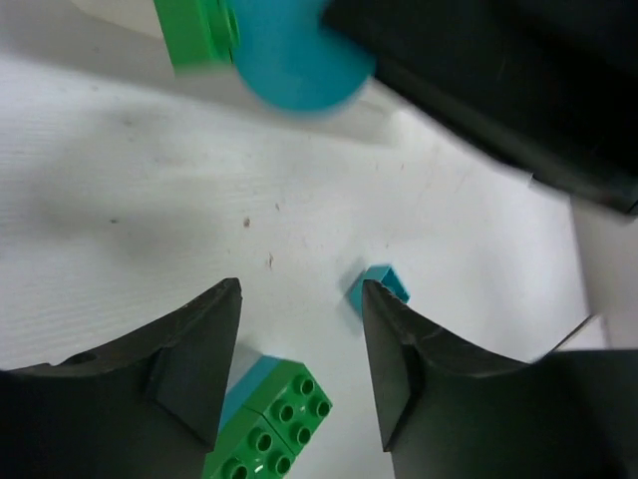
Panning a tight window horizontally from the small cyan brick seen at (377, 272) toward the green brick seen at (264, 424): is that a pan to the right or left?
A. right
B. left
=> B. left
Suppose a person claims the green brick seen at (264, 424) is farther from the lens than the small cyan brick seen at (377, 272). Is that person wrong or right?
A. wrong
B. right
=> A. wrong
Suppose the image is rotated 180 degrees. Which of the green brick seen at (264, 424) or the small cyan brick seen at (377, 272) would end up nearer the top edge?
A. the green brick
B. the small cyan brick
=> A. the green brick
In the camera's image, would moving the small cyan brick seen at (377, 272) straight to the right head it toward the green brick seen at (264, 424)?
A. yes
B. no
=> B. no
If the green brick seen at (264, 424) were put where the small cyan brick seen at (377, 272) is and the small cyan brick seen at (377, 272) where the green brick seen at (264, 424) is, would the small cyan brick seen at (377, 272) be moving away from the camera?
A. no
B. yes
=> A. no
